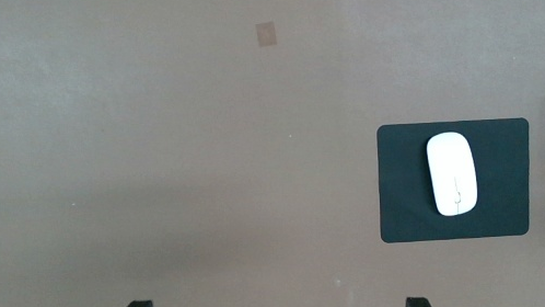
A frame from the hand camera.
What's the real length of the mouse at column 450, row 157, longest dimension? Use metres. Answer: Around 0.113 metres
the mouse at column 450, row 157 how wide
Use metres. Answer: Around 0.060 metres
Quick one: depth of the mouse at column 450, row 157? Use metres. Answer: Around 0.566 metres
